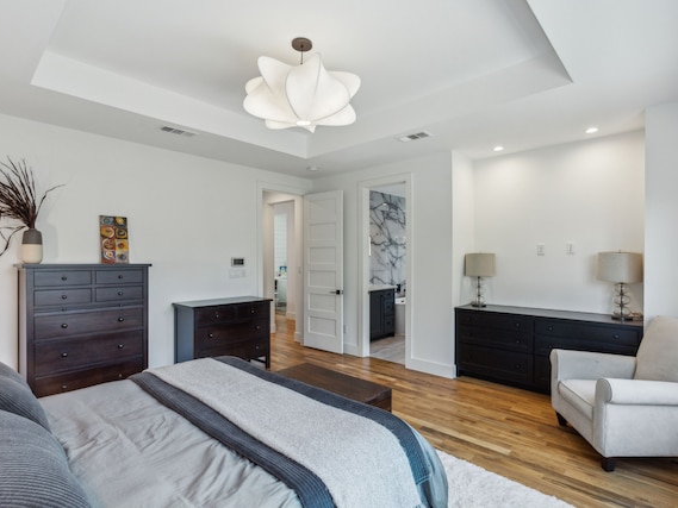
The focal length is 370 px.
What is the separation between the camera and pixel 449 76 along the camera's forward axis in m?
2.84

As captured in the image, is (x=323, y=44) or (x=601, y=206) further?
(x=601, y=206)

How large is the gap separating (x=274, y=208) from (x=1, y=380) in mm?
6277

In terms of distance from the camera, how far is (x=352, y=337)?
499 centimetres

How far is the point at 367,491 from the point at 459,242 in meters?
3.25

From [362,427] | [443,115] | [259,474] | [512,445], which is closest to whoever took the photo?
[259,474]

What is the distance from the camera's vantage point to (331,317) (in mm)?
5032

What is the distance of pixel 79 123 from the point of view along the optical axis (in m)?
3.25

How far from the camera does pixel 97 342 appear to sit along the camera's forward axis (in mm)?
3182

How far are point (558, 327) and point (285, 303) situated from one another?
6.13 m

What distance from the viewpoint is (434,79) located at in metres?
2.89

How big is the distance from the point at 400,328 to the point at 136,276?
4127 millimetres

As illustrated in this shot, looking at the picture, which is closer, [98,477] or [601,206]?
[98,477]

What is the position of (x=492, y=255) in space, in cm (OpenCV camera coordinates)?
(168, 1, 400)

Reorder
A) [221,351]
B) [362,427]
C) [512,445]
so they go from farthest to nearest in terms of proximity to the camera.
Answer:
1. [221,351]
2. [512,445]
3. [362,427]

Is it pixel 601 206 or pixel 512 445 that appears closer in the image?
pixel 512 445

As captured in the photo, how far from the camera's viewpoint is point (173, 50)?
2.55 meters

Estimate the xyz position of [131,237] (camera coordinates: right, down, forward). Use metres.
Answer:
(-2.06, -0.17, 3.79)

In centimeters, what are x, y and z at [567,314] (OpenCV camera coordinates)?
(220, 58, 348)

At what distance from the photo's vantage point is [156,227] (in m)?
3.96

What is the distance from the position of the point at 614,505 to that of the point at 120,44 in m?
3.98

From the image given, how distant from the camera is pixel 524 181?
13.1 ft

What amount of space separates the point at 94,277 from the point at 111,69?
1641 mm
